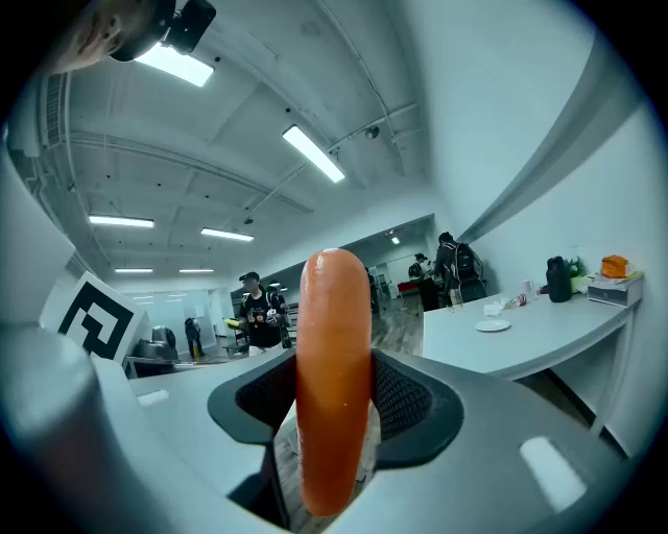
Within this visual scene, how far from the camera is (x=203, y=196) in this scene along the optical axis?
2383mm

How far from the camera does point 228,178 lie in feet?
6.91

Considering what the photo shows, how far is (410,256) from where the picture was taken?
5119mm

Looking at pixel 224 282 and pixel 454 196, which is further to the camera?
pixel 224 282

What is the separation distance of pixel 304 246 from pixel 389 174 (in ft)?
8.38

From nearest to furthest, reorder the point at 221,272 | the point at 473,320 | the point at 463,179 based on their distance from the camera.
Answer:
the point at 473,320, the point at 463,179, the point at 221,272

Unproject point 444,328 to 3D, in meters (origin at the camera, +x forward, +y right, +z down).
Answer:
(0.771, 0.625, 0.337)

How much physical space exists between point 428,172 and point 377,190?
106.4cm

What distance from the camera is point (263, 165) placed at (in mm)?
2146

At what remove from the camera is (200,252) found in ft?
14.50

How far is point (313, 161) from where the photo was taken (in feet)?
5.83

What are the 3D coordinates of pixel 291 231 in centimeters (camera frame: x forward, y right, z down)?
(404.4, -114.7, -101.4)

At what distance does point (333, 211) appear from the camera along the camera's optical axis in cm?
350.7

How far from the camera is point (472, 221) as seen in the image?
1413mm

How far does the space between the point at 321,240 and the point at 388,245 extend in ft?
9.51

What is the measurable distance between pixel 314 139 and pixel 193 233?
3.86 metres

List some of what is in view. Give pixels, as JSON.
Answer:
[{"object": "sausage", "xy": [334, 386]}]

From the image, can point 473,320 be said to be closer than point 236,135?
Yes
